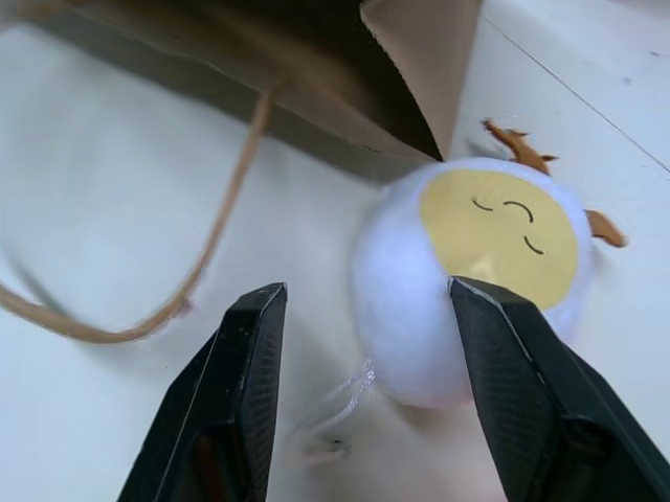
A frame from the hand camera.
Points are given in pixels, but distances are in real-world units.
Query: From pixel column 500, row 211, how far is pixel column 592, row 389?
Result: About 7.2 cm
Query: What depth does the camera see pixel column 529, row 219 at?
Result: About 12.5 cm
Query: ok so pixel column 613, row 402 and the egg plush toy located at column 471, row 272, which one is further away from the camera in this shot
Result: The egg plush toy located at column 471, row 272
